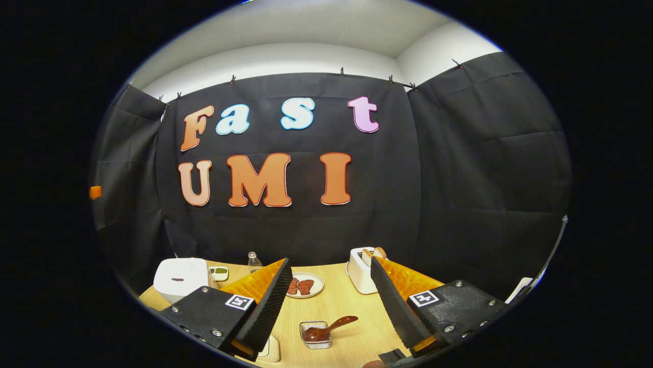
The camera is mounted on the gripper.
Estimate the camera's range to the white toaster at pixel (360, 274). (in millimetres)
Close to 508 millimetres.
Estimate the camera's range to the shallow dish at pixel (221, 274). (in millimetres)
Close to 598 millimetres.
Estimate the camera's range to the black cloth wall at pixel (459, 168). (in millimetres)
Close to 636 millimetres.
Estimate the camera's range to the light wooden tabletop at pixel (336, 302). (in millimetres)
Close to 468 millimetres.
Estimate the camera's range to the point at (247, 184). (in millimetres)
Close to 785 millimetres.
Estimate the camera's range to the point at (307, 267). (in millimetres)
Close to 770 millimetres.
